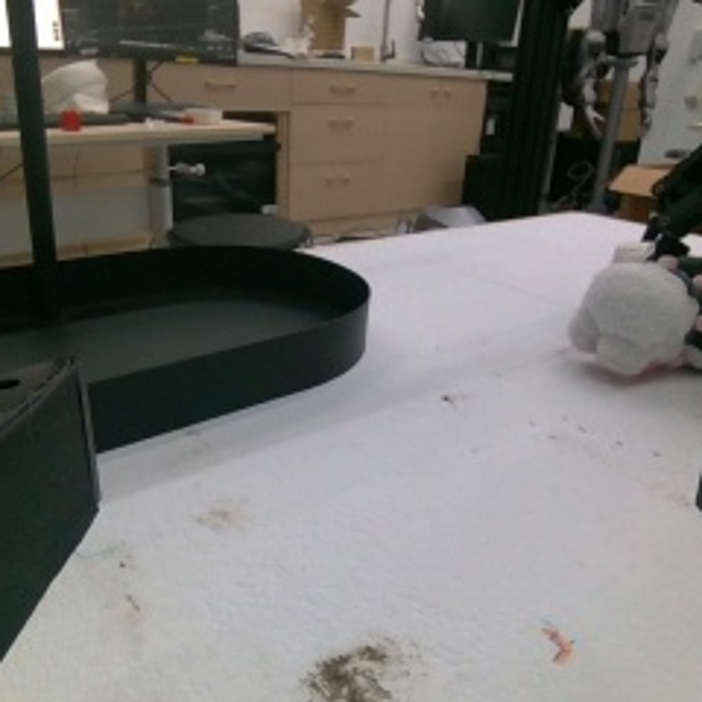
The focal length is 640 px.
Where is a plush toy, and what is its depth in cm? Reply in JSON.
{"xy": [671, 314], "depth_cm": 30.1}
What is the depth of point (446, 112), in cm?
330.7
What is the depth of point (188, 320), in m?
0.367
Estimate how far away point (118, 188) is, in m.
1.906
